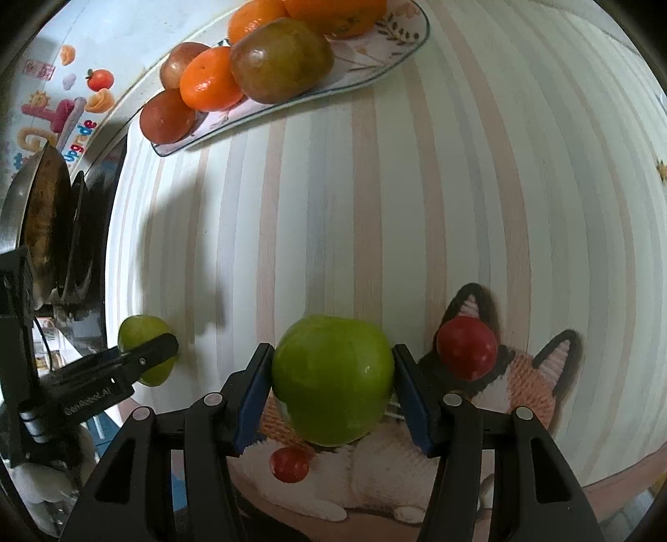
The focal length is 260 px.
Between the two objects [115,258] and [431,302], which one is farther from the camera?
[115,258]

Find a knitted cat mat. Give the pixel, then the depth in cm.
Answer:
[529, 380], 10.1 cm

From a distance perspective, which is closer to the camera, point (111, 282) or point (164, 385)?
point (164, 385)

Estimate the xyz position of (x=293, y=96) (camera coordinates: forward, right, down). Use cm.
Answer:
(13.1, -2.4, -11.9)

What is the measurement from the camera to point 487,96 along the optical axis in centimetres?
10.9

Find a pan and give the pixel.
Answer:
(41, 225)

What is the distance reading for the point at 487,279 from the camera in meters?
0.11

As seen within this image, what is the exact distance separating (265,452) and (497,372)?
16.5 centimetres

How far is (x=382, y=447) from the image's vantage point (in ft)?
0.42

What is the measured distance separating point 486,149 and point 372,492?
8.80 inches

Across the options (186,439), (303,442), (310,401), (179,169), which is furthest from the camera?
(179,169)

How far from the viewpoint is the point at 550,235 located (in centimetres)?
10.0

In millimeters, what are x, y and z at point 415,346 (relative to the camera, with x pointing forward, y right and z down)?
(126, 43, 33)

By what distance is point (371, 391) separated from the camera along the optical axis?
0.292 feet

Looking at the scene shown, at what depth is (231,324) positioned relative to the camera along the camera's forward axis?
0.553 ft

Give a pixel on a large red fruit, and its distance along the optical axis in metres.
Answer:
[467,347], 0.097 metres

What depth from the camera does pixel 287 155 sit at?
0.514 feet

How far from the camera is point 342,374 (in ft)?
0.29

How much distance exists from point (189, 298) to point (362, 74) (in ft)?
0.69

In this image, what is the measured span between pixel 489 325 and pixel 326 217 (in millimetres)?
108
